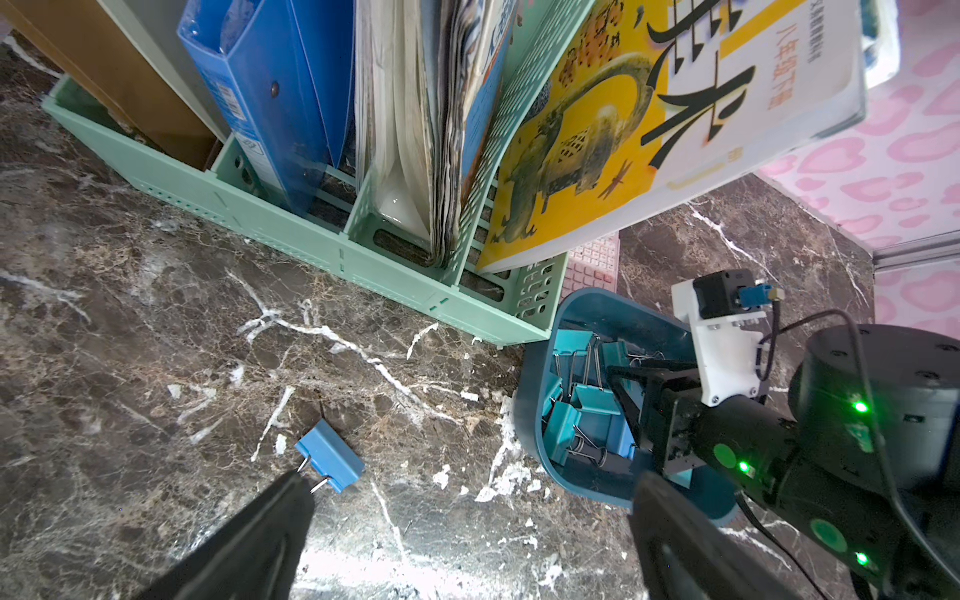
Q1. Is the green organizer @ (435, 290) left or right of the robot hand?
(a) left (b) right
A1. a

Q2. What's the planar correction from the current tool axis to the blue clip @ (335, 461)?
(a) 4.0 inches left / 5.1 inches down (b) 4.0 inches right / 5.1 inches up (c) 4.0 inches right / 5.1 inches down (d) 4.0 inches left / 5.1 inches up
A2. a

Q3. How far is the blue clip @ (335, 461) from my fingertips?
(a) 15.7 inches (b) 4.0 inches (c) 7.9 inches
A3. c

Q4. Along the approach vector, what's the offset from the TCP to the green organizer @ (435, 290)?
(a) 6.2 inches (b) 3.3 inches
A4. a

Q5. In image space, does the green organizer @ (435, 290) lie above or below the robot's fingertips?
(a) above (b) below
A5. a

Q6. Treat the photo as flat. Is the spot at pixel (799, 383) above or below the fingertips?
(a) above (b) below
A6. a

